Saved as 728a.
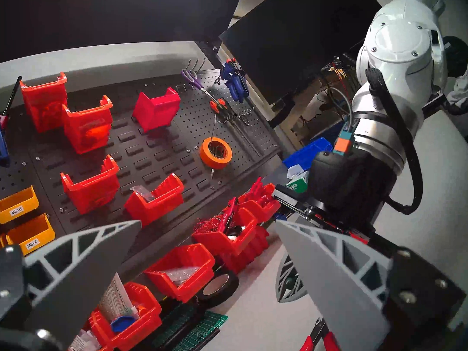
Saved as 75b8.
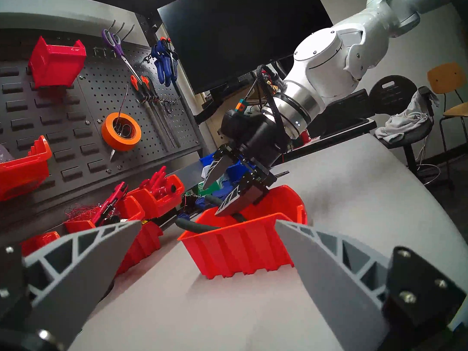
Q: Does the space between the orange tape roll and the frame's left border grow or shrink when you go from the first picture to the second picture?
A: shrink
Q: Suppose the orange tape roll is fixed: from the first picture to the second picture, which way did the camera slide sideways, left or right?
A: right
